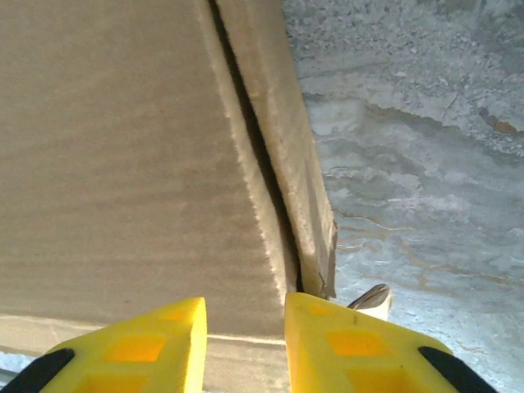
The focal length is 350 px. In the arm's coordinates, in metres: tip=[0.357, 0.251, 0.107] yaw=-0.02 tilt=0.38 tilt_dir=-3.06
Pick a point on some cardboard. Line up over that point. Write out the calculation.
Cardboard: pixel (139, 175)
Where the gripper would land: (268, 264)
Offset right in the picture ≈ -0.047 m
Offset up in the picture ≈ 0.023 m
Picture right, in the arm's axes = (cos(yaw), sin(yaw)) = (cos(-0.02), sin(-0.02)) = (1.000, -0.020)
Picture up, in the arm's axes = (-sin(yaw), cos(yaw)) = (0.020, 1.000)
Move = offset right × picture right + offset up × picture up = -0.047 × (1.000, -0.020) + 0.023 × (0.020, 1.000) = (-0.047, 0.024) m
Target = tip + move = (0.357, 0.251) + (-0.047, 0.024) = (0.310, 0.275) m
Length of the move = √((-0.047)² + 0.024²) = 0.053 m
Lined up before the move (within 0.02 m)? 0.053 ≥ 0.02, so no
